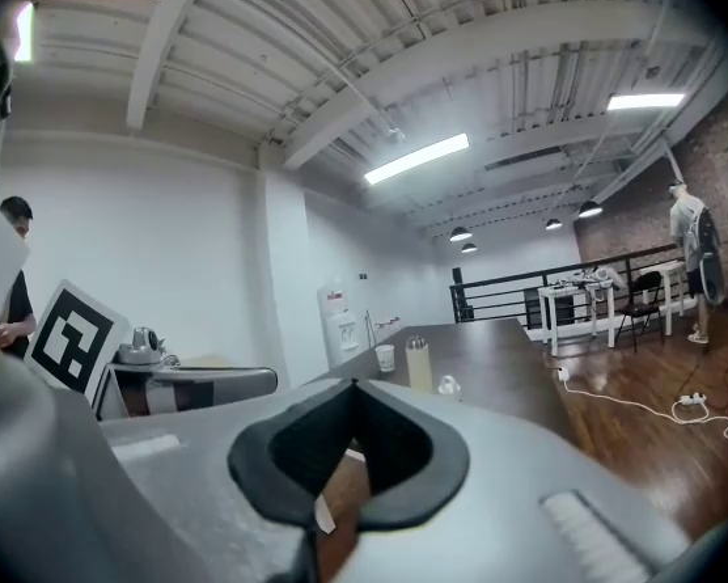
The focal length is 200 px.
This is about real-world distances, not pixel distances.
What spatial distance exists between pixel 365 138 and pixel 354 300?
7.133 ft

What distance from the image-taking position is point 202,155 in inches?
49.72

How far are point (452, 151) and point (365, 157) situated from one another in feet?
4.093

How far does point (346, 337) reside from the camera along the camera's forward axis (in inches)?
89.65

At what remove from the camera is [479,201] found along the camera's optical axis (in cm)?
372.9

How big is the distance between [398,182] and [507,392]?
3.283 meters

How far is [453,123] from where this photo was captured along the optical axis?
183.7 centimetres

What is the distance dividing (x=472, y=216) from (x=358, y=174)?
410.9 cm

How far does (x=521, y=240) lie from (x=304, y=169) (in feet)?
18.962

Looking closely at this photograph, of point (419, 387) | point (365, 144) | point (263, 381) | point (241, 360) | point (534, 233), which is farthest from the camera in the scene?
point (534, 233)

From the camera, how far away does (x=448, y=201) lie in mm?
4070

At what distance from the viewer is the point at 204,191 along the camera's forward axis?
4.491 feet

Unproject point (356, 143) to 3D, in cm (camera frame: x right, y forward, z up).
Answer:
(-7.1, 208.5, 182.3)

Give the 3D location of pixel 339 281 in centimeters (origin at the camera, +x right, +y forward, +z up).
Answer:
(-29.2, 236.9, 12.7)

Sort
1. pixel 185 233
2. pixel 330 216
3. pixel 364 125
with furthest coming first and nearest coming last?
pixel 330 216
pixel 364 125
pixel 185 233

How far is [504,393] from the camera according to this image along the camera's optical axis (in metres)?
0.428

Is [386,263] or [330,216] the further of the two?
[386,263]

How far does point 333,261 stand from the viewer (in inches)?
104.14

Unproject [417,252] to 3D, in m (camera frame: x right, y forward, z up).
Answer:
(1.437, 5.205, 1.055)

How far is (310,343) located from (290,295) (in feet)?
1.753

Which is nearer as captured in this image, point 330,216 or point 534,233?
point 330,216

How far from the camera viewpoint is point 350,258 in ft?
9.669

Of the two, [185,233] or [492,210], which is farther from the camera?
[492,210]
